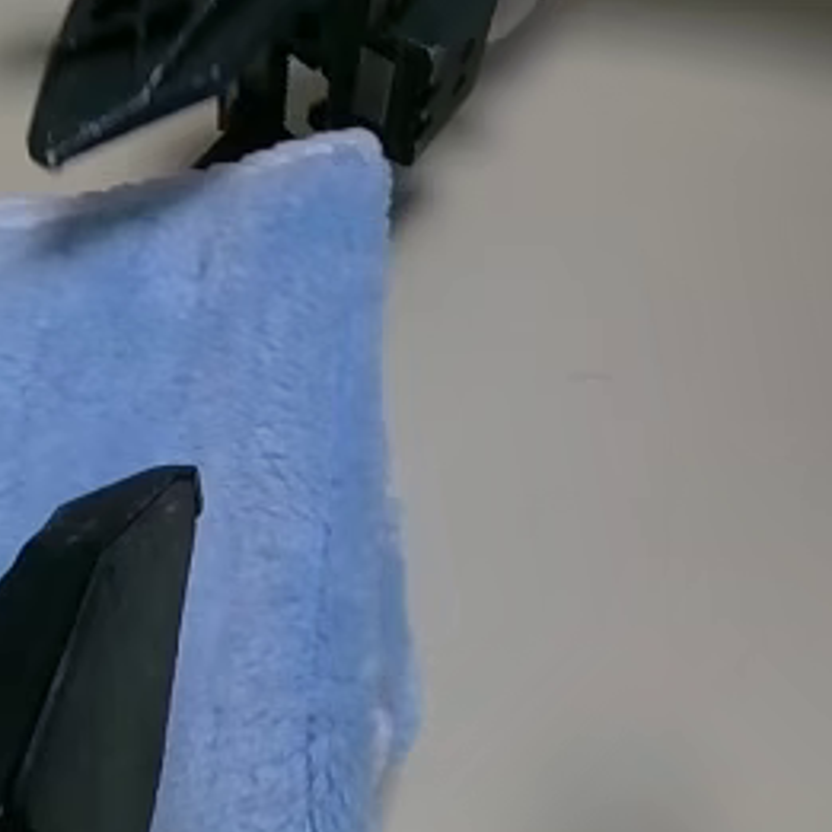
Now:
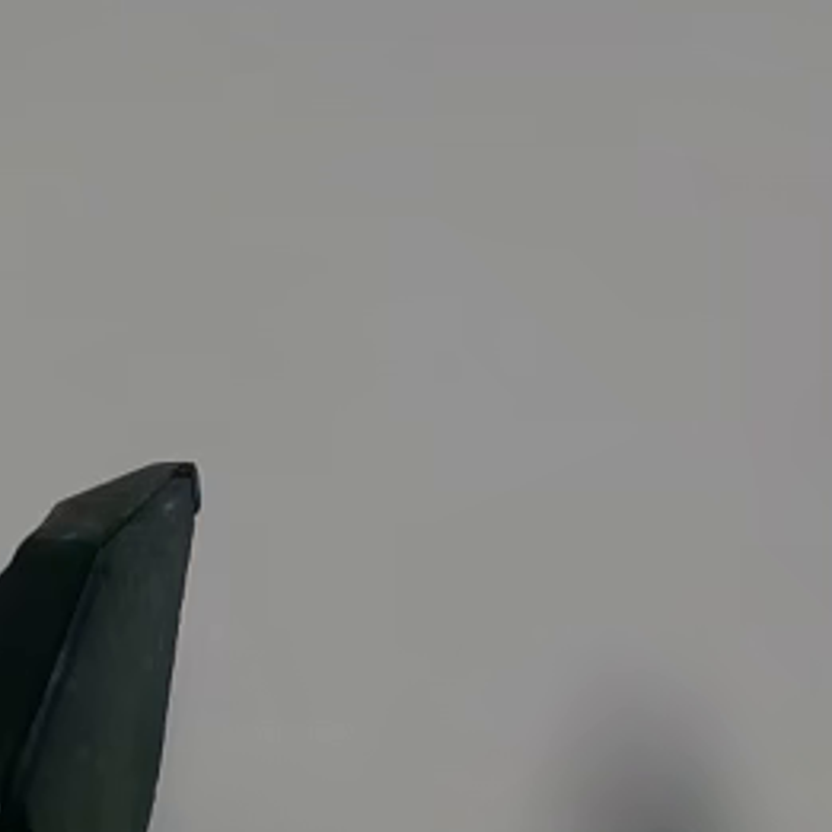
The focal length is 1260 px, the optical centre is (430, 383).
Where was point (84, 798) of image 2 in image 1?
on the gripper
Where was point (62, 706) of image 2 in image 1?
on the gripper
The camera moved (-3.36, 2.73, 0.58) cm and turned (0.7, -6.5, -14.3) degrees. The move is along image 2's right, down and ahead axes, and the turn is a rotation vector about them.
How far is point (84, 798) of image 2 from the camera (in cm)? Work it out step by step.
Same point in image 1: it moves with the camera, so can't triangulate
Estimated depth ≈ 8.7 cm
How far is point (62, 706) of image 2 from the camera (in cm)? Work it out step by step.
Same point in image 1: it moves with the camera, so can't triangulate
Estimated depth ≈ 8.3 cm
